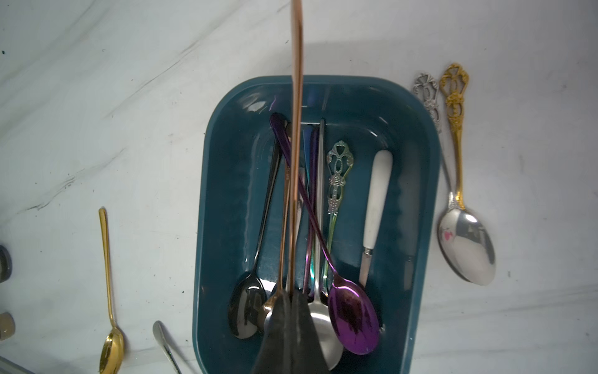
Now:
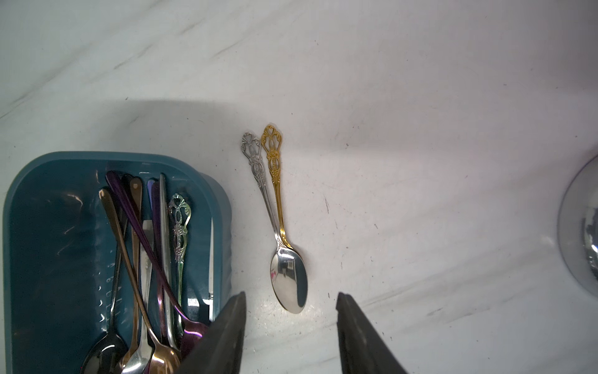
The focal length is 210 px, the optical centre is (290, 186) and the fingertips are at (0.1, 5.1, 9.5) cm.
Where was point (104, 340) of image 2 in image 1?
[246, 281]
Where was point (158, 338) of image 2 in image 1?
[301, 289]
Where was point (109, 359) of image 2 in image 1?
[253, 298]
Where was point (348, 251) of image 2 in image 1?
[546, 223]
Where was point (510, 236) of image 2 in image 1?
out of view
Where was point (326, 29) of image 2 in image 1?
out of view
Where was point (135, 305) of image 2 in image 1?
[282, 249]
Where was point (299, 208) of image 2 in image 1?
[481, 164]
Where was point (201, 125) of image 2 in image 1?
[366, 67]
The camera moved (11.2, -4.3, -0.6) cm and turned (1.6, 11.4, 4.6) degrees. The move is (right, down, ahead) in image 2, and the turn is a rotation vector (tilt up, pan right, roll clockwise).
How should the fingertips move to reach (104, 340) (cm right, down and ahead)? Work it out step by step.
In image 1: (246, 281)
Lens distortion: small
Corrected for the turn = (246, 281) rotated by (-1.6, -11.4, -4.6) degrees = (208, 300)
Disparity in x = 208 - 104 = 104 px
Pixels from centre = 208 - 290 = -82 px
Depth = (focal length × move right - pixels from centre × move ahead) / disparity = (210 × 11.2 - (-82) × (-0.6)) / 104 = (2352 - 49.2) / 104 = 2302.8 / 104 = 22.1 cm
Right of the camera ≈ -19.7 cm
Down from the camera ≈ 15.2 cm
Offset = (right, down, depth) - fingertips = (-19.7, 15.2, 22.1) - (0.1, 5.1, 9.5) = (-19.8, 10.1, 12.6) cm
If I closed now, would that point be between the fingertips? no
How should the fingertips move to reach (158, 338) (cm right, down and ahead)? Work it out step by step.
In image 1: (301, 289)
Lens distortion: small
Corrected for the turn = (301, 289) rotated by (-1.6, -11.4, -4.6) degrees = (268, 297)
Disparity in x = 268 - 158 = 110 px
Pixels from centre = 268 - 290 = -22 px
Depth = (focal length × move right - pixels from centre × move ahead) / disparity = (210 × 11.2 - (-22) × (-0.6)) / 110 = (2352 - 13.2) / 110 = 2338.8 / 110 = 21.3 cm
Right of the camera ≈ -13.5 cm
Down from the camera ≈ 14.4 cm
Offset = (right, down, depth) - fingertips = (-13.5, 14.4, 21.3) - (0.1, 5.1, 9.5) = (-13.6, 9.3, 11.8) cm
If I closed now, would that point be between the fingertips? no
